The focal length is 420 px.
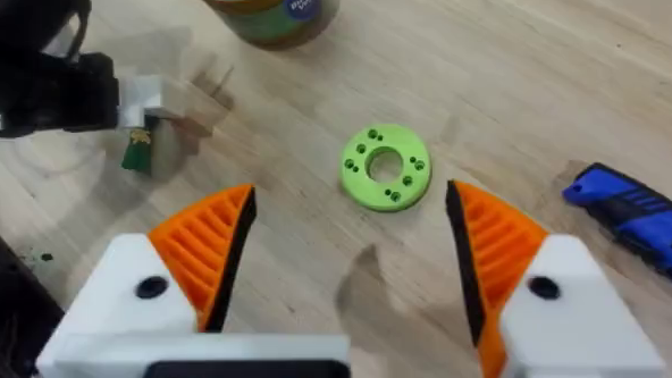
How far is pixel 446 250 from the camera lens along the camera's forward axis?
1.300 feet

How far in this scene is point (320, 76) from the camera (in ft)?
1.54

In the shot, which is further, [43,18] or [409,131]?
[409,131]

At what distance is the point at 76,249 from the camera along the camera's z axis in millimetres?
485

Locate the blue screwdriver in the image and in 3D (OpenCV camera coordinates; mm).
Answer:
(635,210), at (244, 18, 337)

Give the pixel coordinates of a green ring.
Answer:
[384, 167]

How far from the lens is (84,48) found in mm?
554

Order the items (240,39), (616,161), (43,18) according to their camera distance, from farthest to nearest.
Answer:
(240,39) > (616,161) > (43,18)

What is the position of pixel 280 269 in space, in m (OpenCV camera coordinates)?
(-0.056, 0.082, 0.427)

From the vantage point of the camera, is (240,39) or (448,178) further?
(240,39)

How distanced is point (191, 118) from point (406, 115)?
254mm

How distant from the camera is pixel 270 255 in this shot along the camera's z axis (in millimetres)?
432

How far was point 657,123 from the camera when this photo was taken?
38.1 cm

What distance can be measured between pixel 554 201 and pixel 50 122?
17.76 inches

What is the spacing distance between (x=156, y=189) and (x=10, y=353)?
0.21 metres

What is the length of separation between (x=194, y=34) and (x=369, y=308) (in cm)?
39.4

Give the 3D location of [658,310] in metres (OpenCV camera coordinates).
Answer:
(0.270, 0.102, 0.349)

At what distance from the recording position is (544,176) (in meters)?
0.39

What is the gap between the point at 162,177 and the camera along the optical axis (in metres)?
0.48
